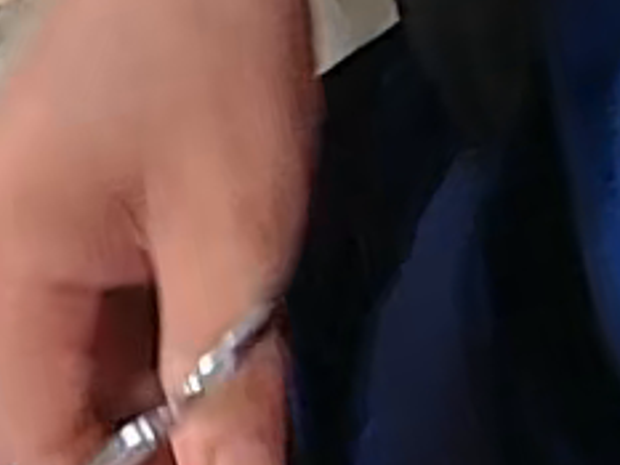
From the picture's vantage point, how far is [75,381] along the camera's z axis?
285 mm

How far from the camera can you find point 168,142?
27.5 cm

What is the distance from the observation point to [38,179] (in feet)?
0.892

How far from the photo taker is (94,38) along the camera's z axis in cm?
27.7

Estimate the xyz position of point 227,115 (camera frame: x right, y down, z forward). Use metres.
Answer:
(-0.015, -0.021, 0.277)

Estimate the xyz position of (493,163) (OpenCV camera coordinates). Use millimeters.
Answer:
(53, -20, 453)

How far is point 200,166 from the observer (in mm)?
276

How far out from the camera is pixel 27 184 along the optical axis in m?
0.272

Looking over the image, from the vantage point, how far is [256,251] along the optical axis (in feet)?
0.911

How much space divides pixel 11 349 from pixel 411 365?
21.0cm

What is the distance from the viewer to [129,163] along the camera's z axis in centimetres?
27.4

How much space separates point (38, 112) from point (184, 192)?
1.21 inches

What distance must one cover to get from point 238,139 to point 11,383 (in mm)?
63

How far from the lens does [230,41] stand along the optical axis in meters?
0.280

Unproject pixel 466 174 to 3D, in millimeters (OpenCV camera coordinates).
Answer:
(47, -18, 464)
